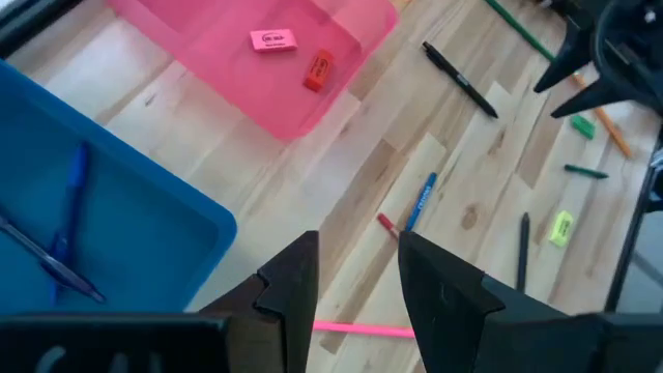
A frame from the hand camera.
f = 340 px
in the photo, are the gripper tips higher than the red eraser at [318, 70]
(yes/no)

No

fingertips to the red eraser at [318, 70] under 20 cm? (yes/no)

No

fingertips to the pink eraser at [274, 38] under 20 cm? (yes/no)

No

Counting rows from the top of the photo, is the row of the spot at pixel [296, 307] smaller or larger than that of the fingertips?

Larger

